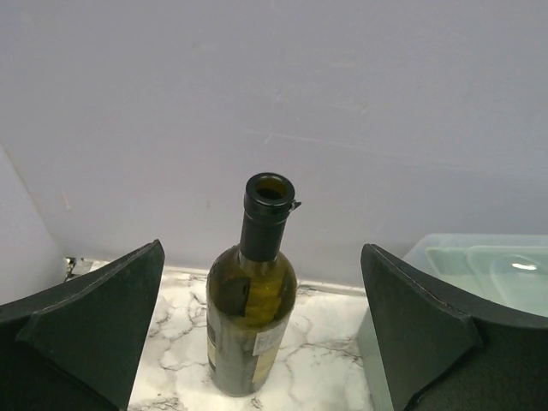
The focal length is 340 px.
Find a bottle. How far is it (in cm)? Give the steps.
Position in the image: (252, 282)
Opposite edges: (207, 282), (296, 286)
Size in pixels = √((296 - 207)² + (286 - 282)²) = 89 px
Physical size ≈ 7.0 cm
Distance from the camera = focal length × physical size / size in pixels = 340 × 7.0 / 89 = 26.7 cm
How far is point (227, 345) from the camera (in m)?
0.28
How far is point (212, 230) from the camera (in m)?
0.44
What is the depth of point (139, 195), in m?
0.40
